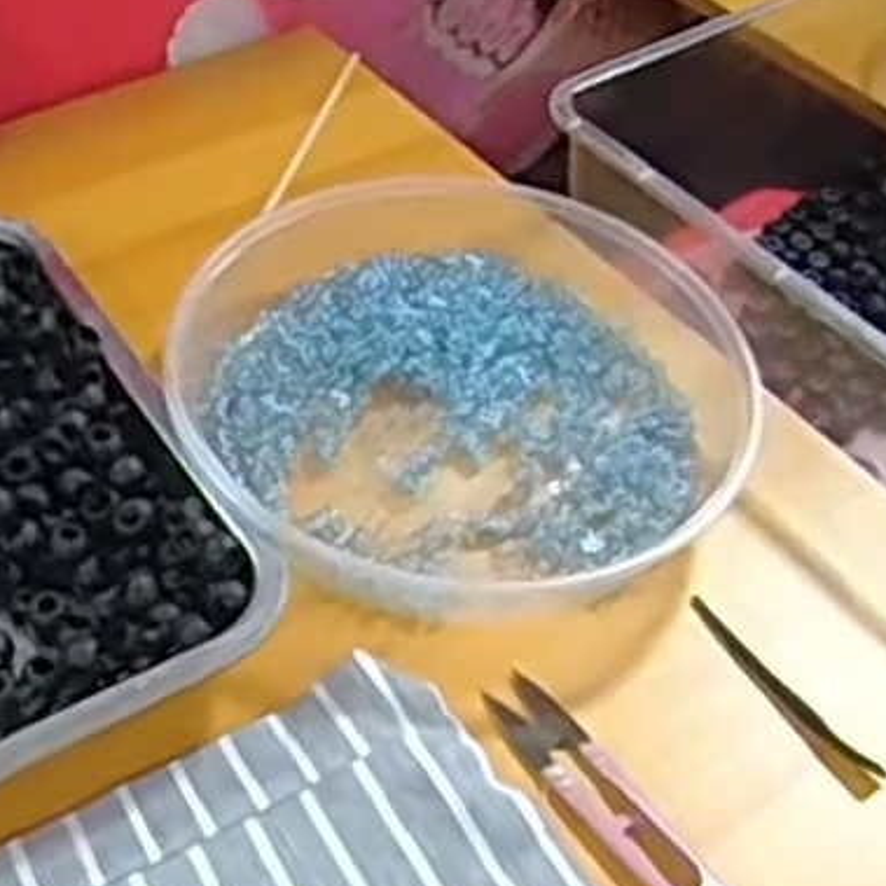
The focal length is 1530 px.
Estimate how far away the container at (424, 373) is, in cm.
62.6
